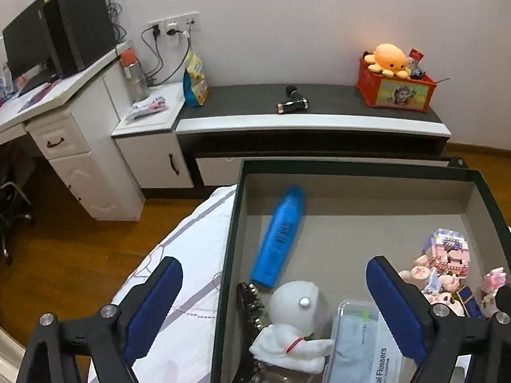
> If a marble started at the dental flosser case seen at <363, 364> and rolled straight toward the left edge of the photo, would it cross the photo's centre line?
Yes.
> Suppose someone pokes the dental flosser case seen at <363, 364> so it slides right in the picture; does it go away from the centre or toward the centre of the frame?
Away from the centre.
